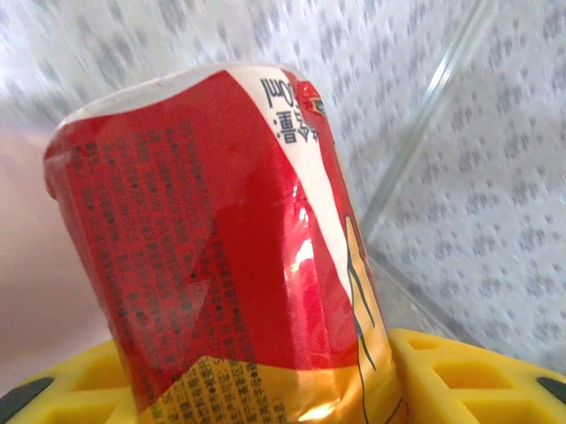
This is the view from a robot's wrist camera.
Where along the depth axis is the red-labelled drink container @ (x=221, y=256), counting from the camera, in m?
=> 0.056 m
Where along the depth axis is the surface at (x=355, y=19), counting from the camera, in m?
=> 0.505 m
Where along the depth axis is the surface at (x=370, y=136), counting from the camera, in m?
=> 0.703 m
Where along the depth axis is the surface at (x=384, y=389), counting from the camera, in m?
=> 0.065 m
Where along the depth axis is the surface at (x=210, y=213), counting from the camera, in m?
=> 0.056 m
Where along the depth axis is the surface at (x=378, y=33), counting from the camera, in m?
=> 0.546 m
